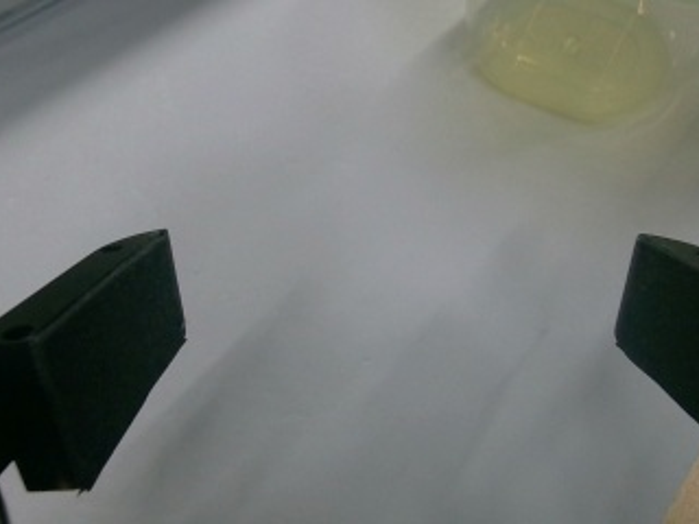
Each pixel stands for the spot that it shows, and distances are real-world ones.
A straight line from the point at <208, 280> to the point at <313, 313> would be 3.1 cm long.
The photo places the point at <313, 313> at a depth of 12.7 cm.
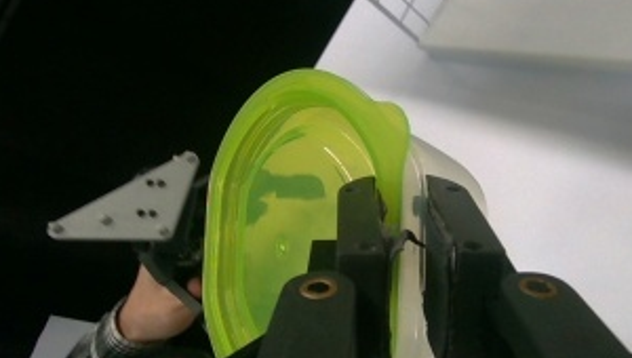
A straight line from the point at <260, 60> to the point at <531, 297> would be 119.4 cm long.
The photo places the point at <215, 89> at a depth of 118.7 cm.
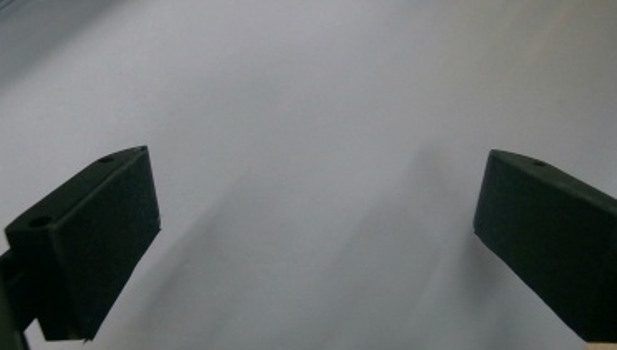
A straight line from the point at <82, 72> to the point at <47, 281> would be 11.3 cm long.
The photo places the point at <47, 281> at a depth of 6.0 cm.
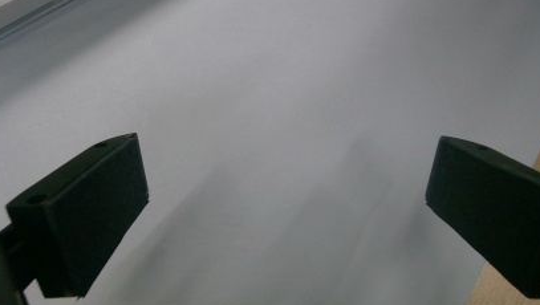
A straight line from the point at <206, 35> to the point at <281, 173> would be 9.3 cm long.
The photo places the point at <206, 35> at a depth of 16.2 cm.
